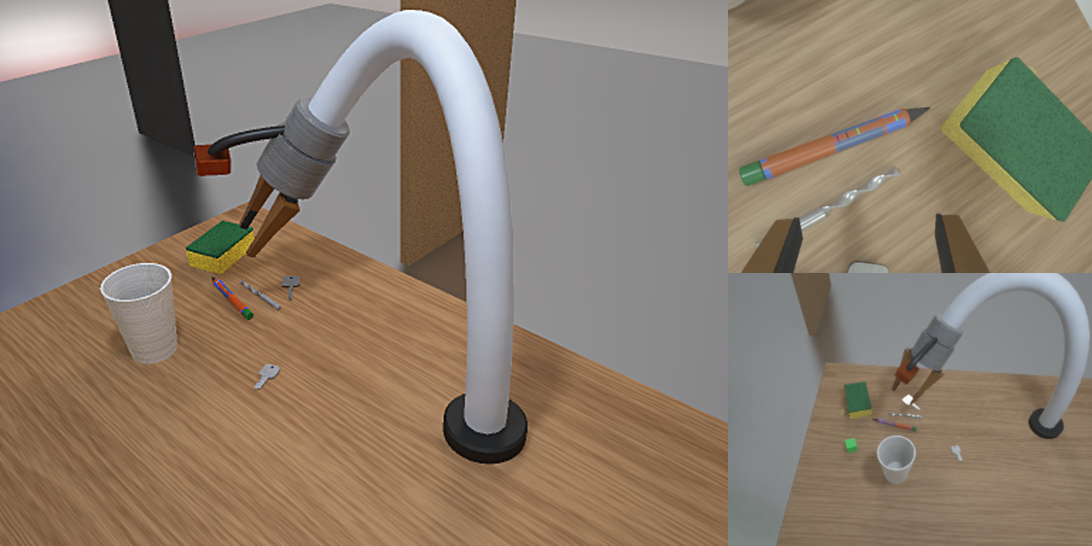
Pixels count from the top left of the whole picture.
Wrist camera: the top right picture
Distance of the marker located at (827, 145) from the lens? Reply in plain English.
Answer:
The marker located at (827, 145) has a depth from the camera of 19.4 cm.
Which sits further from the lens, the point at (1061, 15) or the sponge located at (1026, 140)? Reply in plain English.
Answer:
In this photo, of the sponge located at (1026, 140) and the point at (1061, 15), the more distant one is the point at (1061, 15).
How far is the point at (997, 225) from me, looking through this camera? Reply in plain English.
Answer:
The camera sees the point at (997, 225) at a depth of 24.2 cm.
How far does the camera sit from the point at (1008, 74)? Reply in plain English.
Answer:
The depth at the point at (1008, 74) is 20.9 cm.
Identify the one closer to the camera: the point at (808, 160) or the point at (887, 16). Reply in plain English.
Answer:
Depth-wise, of the point at (808, 160) and the point at (887, 16), the nearer is the point at (808, 160).
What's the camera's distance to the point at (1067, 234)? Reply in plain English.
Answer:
From the viewpoint of this photo, the point at (1067, 234) is 26.0 cm away.
